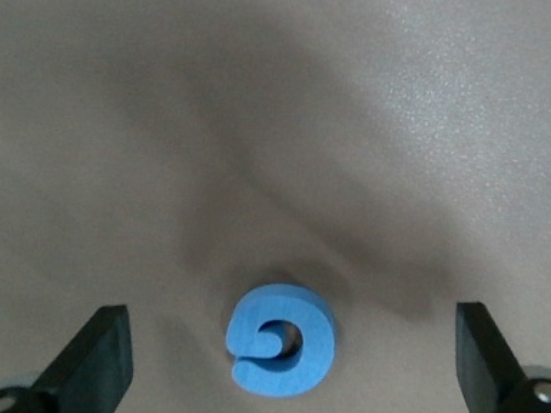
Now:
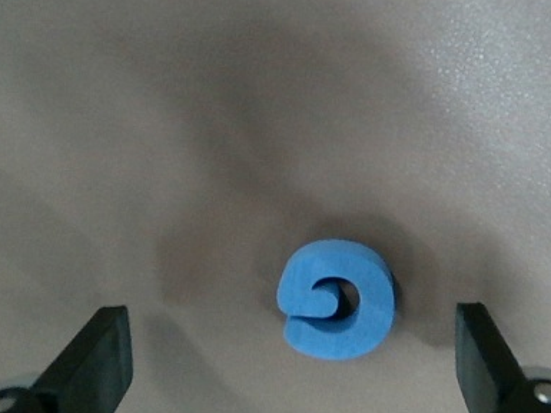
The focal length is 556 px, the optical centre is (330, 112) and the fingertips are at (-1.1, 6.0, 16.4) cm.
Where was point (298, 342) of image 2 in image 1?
[245, 381]
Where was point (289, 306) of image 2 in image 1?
[237, 347]
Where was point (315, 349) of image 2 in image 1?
[261, 387]
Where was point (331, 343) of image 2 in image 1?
[276, 381]
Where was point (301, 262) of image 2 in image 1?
[248, 306]
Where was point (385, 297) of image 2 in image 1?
[326, 337]
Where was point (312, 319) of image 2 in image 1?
[258, 359]
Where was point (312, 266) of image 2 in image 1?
[259, 310]
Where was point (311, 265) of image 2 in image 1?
[257, 308]
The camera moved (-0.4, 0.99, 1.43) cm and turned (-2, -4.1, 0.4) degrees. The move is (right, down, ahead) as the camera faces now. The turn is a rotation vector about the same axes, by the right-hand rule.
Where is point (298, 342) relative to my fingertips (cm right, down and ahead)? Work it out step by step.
In image 1: (245, 381)
Lens distortion: small
Corrected for the turn = (245, 381) rotated by (2, 4.1, -0.4) degrees = (288, 356)
Disparity in y = 356 - 342 = 14 px
Pixels from centre = 356 - 112 = 244 px
Depth = (focal length * move down - pixels from centre * move ahead) / disparity = (556 * 0.99 - 244 * 1.43) / 14 = (550.44 - 348.92) / 14 = 201.52 / 14 = 14.4 cm
Right of the camera = (x - centre x) * depth / focal length = (298 - 330) * 14.4 / 556 = -0.8 cm
Down from the camera = (y - centre y) * depth / focal length = (342 - 112) * 14.4 / 556 = 6.0 cm
Offset = (right, down, depth) - fingertips = (-0.8, 6.0, 14.4) - (-1.1, 6.0, 16.4) = (0.3, 0.0, -2.0) cm
Would the fingertips close on that exact spot? yes
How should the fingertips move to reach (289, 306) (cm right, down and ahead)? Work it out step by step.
In image 1: (237, 347)
Lens distortion: small
Corrected for the turn = (237, 347) rotated by (2, 4.1, -0.4) degrees = (280, 323)
Disparity in y = 323 - 306 = 17 px
Pixels from centre = 323 - 112 = 211 px
Depth = (focal length * move down - pixels from centre * move ahead) / disparity = (556 * 0.99 - 211 * 1.43) / 17 = (550.44 - 301.73) / 17 = 248.71 / 17 = 14.6 cm
Right of the camera = (x - centre x) * depth / focal length = (289 - 330) * 14.6 / 556 = -1.1 cm
Down from the camera = (y - centre y) * depth / focal length = (306 - 112) * 14.6 / 556 = 5.1 cm
Offset = (right, down, depth) - fingertips = (-1.1, 5.1, 14.6) - (-1.1, 6.0, 16.4) = (0.0, -0.9, -1.8) cm
Would the fingertips close on that exact spot? maybe
